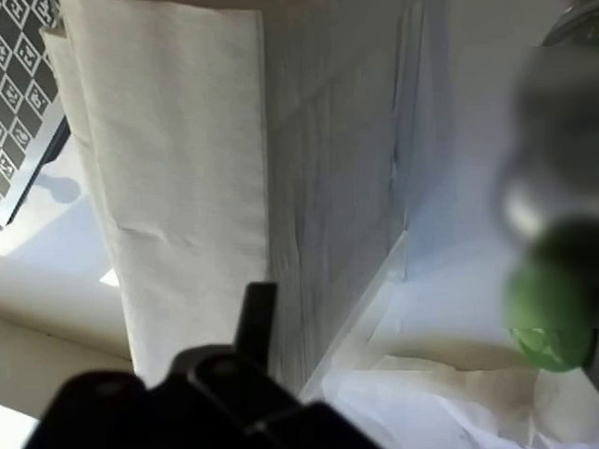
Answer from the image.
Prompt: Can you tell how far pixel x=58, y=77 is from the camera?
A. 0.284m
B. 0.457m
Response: A

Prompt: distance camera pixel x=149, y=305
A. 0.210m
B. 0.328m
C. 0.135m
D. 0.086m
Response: B

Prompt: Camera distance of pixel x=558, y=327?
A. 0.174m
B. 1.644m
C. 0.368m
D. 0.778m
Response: A

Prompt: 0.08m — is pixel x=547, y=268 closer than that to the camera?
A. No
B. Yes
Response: A

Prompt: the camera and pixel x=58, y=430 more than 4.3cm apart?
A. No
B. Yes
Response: B

